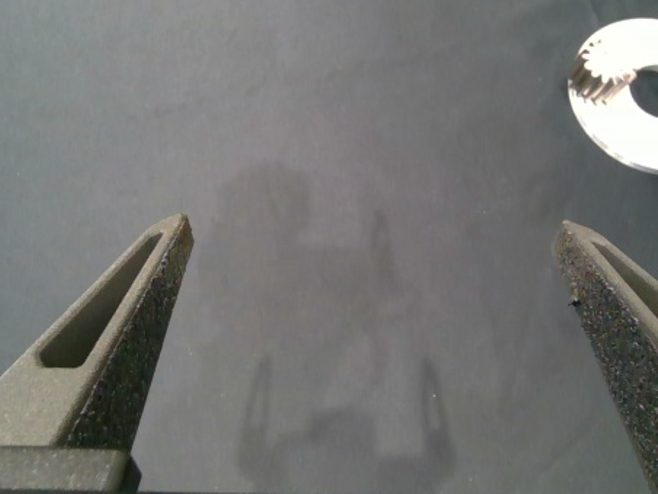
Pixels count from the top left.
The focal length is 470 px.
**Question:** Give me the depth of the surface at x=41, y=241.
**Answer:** approx. 32.2 cm

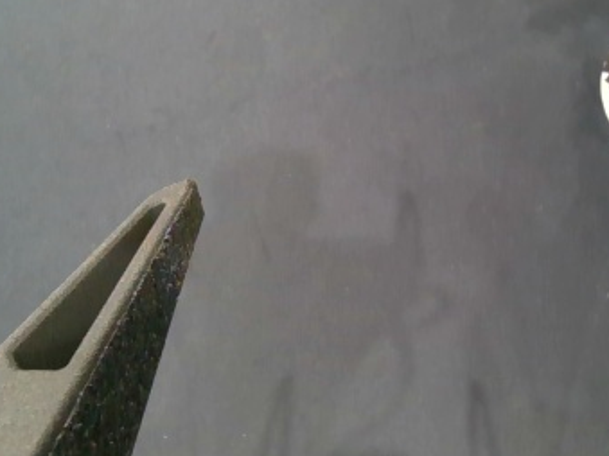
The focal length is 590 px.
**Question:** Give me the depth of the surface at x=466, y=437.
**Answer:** approx. 30.4 cm

